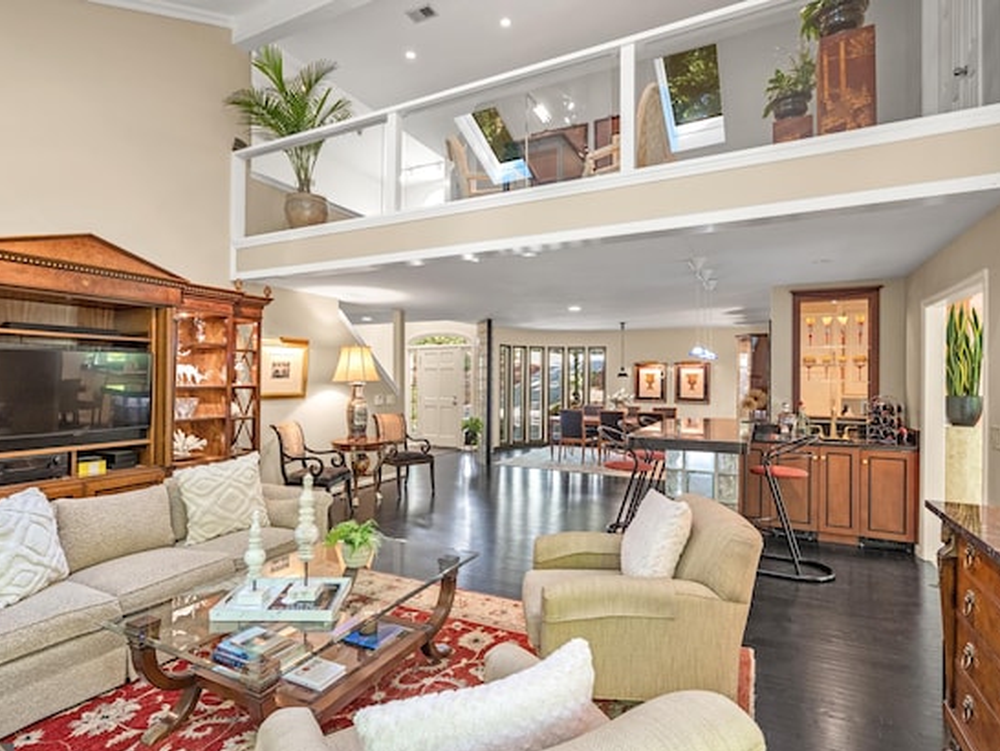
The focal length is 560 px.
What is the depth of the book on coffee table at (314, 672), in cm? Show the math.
Edges: (282, 677), (346, 669)
Actual size: about 24.7 cm
Size in the image = sqrt((346 - 282)^2 + (677 - 669)^2) = 64 px
Depth = focal length * actual size / size in the image = 560 * 24.7 / 64 = 216.1 cm
